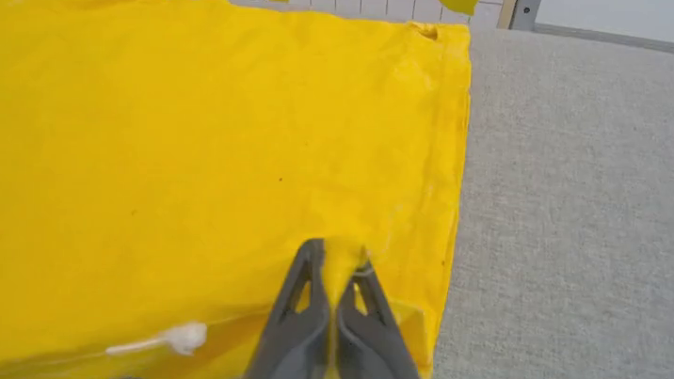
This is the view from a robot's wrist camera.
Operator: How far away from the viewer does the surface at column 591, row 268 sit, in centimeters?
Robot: About 19.7 cm
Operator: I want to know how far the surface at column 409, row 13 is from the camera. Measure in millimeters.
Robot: About 850 mm
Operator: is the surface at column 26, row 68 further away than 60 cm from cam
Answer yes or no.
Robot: No
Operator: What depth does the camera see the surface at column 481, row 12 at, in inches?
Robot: About 31.9 in
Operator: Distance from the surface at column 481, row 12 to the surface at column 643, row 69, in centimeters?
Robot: About 53.2 cm
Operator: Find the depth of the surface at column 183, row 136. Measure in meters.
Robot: About 0.240 m
